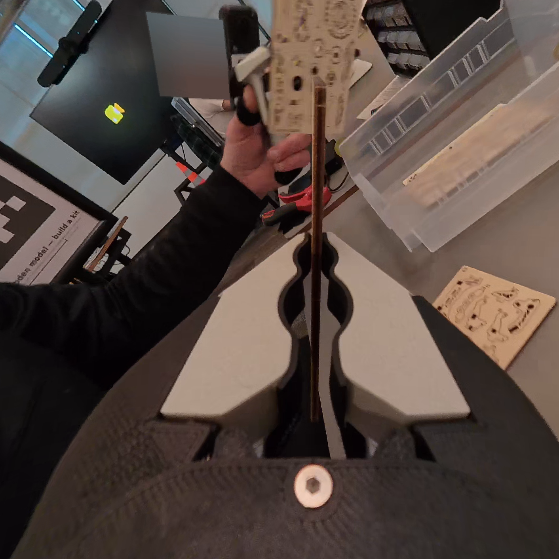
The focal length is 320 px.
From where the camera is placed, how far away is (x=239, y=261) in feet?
9.83

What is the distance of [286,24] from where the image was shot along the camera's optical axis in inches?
10.13

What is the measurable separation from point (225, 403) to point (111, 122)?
4.05 m

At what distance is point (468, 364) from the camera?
0.231 ft

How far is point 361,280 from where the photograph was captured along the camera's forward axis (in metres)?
0.10

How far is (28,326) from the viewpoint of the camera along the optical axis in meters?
0.40

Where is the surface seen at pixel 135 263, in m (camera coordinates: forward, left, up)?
(0.486, 0.202, 0.025)

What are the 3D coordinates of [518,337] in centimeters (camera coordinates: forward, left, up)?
(23.8, -19.4, -4.6)

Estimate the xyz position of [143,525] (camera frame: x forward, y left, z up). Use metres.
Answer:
(0.049, 0.019, -0.035)

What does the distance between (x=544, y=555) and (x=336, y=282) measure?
0.07 metres

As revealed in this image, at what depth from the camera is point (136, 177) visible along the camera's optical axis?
17.165 ft

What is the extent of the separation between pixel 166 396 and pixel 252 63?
12.18 inches

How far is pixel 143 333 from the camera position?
0.47m

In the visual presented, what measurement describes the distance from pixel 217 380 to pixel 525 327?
270 mm

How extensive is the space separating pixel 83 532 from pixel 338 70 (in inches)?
13.98

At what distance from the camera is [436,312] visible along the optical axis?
86mm

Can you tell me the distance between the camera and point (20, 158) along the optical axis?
0.62 m

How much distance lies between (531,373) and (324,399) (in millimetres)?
201
